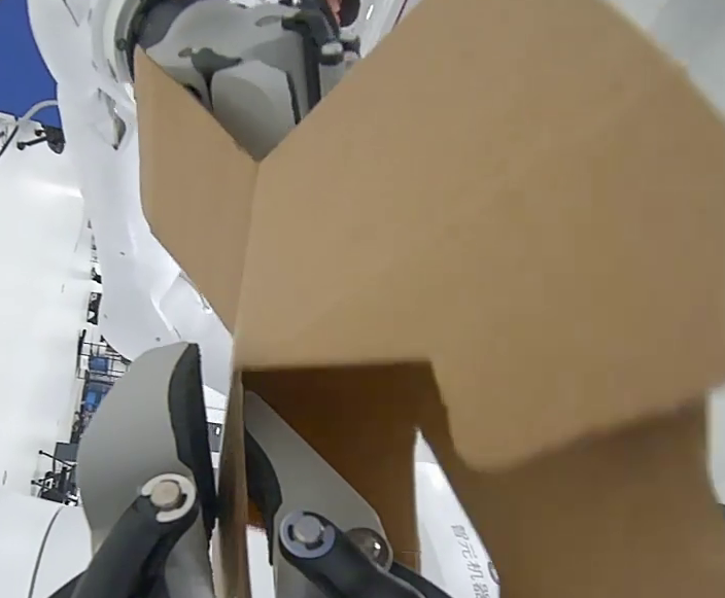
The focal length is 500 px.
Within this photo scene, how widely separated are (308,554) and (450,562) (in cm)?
32.8

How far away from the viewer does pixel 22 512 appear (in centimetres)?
31.1

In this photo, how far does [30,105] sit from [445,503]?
112.7 cm

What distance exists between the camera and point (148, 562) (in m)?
0.067

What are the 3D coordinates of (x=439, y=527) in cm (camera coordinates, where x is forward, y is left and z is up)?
(37.9, -6.3, -17.8)

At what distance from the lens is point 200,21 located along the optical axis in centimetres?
22.8

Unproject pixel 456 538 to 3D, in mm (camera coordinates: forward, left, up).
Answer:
(377, -76, -185)

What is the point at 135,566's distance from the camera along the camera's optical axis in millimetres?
66

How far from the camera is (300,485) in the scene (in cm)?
9.2

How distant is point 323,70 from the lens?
22.7cm

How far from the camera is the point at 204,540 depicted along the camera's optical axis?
7.8cm

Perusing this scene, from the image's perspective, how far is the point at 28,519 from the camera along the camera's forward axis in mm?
308

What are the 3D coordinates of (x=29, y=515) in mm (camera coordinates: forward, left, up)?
(313, 253, -161)

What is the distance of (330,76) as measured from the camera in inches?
8.97

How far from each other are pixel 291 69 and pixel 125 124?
15.6 cm
